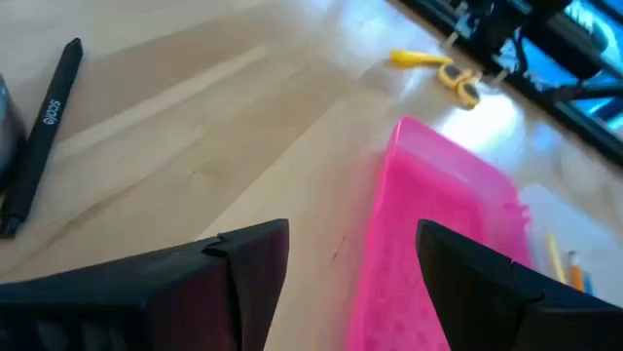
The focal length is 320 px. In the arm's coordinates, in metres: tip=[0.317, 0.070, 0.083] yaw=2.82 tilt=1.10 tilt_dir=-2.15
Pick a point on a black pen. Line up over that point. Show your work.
Black pen: pixel (39, 136)
Going straight down, the gripper lands at: (261, 307)
Error right in the picture ≈ -0.134 m
Error up in the picture ≈ 0.069 m
Picture right, in the arm's axes = (cos(yaw), sin(yaw)) = (cos(2.82), sin(2.82)) = (-0.949, 0.316)
Picture up, in the arm's axes = (-sin(yaw), cos(yaw)) = (-0.316, -0.949)
Move = error right * picture right + error up * picture up = -0.134 * (-0.949, 0.316) + 0.069 * (-0.316, -0.949) = (0.105, -0.108) m
Target = tip + move = (0.317, 0.070) + (0.105, -0.108) = (0.422, -0.038) m
Length of the move = sqrt(0.105^2 + (-0.108)^2) = 0.151 m
Already lined up (within 0.02 m)? 0.151 >= 0.02, so no
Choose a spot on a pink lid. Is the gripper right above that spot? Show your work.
Pink lid: pixel (433, 190)
Going straight down, the gripper lands at: (261, 307)
Error right in the picture ≈ 0.145 m
Error up in the picture ≈ 0.119 m
Picture right, in the arm's axes = (cos(yaw), sin(yaw)) = (cos(2.82), sin(2.82)) = (-0.949, 0.316)
Picture up, in the arm's axes = (-sin(yaw), cos(yaw)) = (-0.316, -0.949)
Move = error right * picture right + error up * picture up = 0.145 * (-0.949, 0.316) + 0.119 * (-0.316, -0.949) = (-0.175, -0.067) m
Target = tip + move = (0.317, 0.070) + (-0.175, -0.067) = (0.142, 0.003) m
Length of the move = sqrt((-0.175)^2 + (-0.067)^2) = 0.187 m
Lined up (within 0.02 m)? 0.187 >= 0.02, so no
